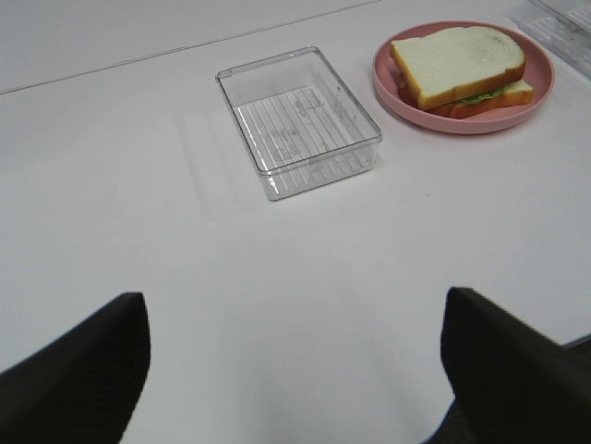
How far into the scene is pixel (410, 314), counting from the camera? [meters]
0.383
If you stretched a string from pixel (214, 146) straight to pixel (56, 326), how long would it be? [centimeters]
24.9
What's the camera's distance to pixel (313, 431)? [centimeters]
32.9
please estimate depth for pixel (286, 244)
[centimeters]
43.9
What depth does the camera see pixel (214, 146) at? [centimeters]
53.9
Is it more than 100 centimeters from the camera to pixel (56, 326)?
No
